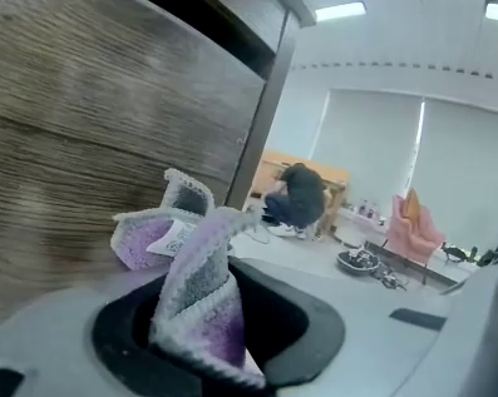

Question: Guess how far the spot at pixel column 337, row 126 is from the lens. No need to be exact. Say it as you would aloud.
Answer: three hundred thirty-nine centimetres

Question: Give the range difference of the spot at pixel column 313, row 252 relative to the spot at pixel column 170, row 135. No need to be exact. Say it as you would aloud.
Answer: one hundred eighty-five centimetres

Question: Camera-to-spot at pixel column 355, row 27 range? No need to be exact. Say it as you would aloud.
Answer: one hundred ninety-six centimetres

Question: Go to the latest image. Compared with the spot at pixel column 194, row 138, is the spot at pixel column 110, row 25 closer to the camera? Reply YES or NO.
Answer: YES

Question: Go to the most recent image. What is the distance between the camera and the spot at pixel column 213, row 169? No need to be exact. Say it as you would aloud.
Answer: twelve centimetres

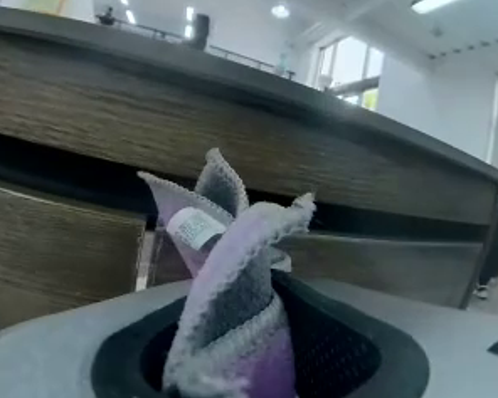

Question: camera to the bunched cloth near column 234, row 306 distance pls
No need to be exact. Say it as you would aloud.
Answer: eight centimetres

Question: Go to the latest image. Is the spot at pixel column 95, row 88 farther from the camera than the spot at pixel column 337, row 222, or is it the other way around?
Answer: the spot at pixel column 337, row 222

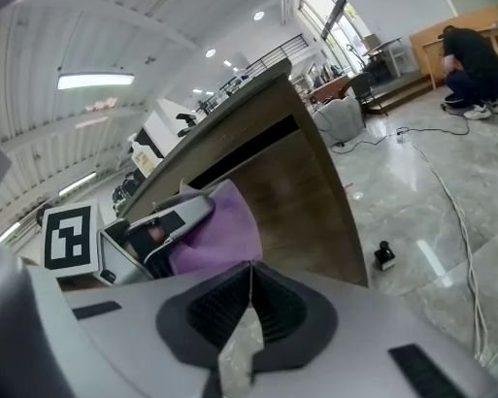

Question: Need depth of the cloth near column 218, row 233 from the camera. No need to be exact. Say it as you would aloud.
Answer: eighteen centimetres

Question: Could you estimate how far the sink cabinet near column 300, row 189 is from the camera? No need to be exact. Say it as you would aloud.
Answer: twenty-four centimetres

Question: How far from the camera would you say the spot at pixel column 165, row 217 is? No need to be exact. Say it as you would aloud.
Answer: fourteen centimetres

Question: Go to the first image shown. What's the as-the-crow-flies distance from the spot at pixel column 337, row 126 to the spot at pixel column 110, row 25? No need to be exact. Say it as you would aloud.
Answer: three hundred ninety-nine centimetres

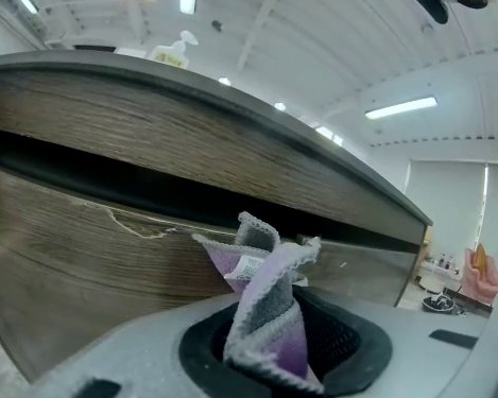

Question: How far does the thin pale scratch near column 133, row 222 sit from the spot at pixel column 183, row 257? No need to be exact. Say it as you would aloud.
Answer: four centimetres

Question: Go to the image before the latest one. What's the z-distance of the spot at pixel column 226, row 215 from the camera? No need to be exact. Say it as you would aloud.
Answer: nineteen centimetres

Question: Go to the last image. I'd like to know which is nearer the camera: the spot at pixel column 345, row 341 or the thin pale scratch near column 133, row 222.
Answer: the spot at pixel column 345, row 341

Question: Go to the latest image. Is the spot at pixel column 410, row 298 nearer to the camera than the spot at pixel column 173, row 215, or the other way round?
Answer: the spot at pixel column 173, row 215

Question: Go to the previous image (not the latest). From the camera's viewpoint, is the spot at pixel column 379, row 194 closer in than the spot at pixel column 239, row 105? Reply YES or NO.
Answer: NO

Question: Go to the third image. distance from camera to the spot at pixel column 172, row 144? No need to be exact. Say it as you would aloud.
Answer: three hundred fifty-five centimetres

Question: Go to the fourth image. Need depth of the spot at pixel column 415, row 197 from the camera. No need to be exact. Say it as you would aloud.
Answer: two hundred forty-two centimetres

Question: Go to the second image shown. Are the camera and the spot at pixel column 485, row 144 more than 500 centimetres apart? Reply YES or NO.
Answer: NO

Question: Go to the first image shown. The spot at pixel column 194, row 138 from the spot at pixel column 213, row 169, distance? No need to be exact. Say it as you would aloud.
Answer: three centimetres

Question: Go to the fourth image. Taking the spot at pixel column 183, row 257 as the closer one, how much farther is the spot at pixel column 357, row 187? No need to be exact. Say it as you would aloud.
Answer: three centimetres

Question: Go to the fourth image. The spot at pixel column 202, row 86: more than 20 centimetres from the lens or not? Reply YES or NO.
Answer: NO

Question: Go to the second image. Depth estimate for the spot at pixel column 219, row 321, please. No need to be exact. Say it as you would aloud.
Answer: eight centimetres

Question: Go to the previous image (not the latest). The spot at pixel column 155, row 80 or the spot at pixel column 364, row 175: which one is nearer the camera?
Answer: the spot at pixel column 364, row 175

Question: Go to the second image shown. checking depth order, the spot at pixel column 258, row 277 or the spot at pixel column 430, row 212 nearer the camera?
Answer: the spot at pixel column 258, row 277

